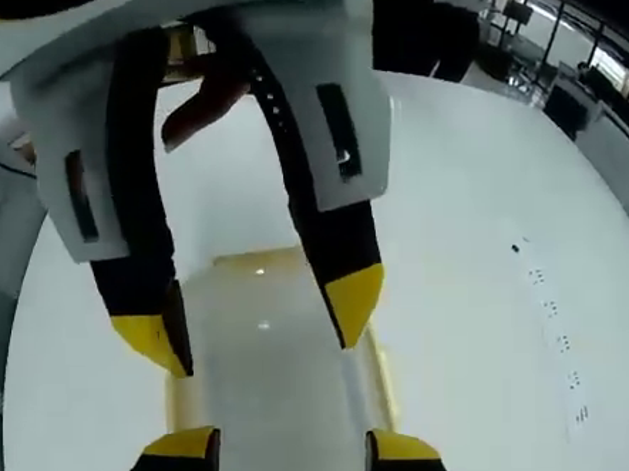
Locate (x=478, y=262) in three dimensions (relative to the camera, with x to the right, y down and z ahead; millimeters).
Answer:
(174, 22, 282)

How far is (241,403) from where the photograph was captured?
0.186 meters

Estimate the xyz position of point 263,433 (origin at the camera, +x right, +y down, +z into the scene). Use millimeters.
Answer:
(-33, 137, 173)

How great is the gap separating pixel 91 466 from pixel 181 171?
13.05 inches

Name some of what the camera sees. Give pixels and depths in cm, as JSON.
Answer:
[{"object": "container", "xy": [271, 392], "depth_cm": 19.3}]

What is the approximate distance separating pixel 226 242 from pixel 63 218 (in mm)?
210

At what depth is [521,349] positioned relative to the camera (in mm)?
224

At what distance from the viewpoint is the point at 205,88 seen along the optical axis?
9.7 centimetres

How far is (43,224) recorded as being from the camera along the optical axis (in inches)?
11.15

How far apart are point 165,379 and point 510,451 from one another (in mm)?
297

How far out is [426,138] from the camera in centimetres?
41.9

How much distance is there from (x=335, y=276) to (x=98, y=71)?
0.291 ft

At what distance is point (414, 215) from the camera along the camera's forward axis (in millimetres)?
313

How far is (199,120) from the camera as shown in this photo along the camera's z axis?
0.101 meters

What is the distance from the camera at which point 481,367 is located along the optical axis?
0.212 metres

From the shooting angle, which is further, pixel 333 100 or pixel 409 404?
pixel 409 404

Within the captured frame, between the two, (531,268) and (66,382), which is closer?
(66,382)

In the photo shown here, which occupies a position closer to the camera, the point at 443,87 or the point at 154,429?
the point at 154,429
